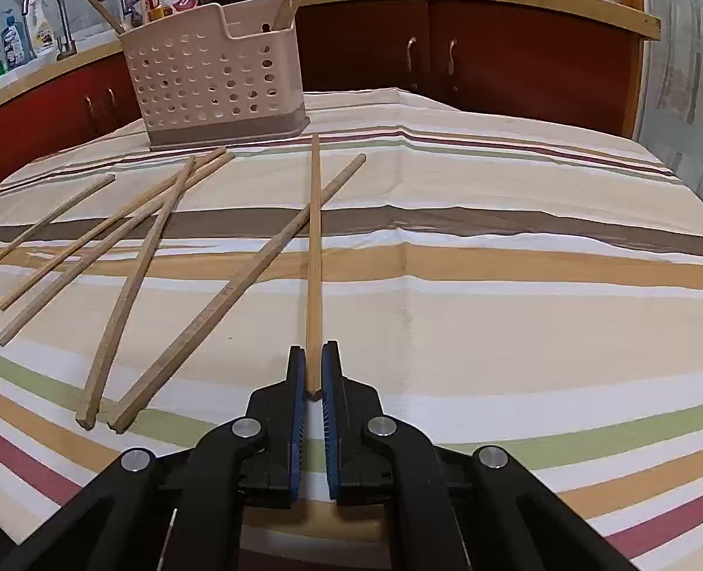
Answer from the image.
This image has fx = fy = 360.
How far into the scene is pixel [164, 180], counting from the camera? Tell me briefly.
It's about 262 millimeters away.
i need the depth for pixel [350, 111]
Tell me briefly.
About 368 millimeters from the camera.
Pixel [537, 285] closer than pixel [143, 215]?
Yep.
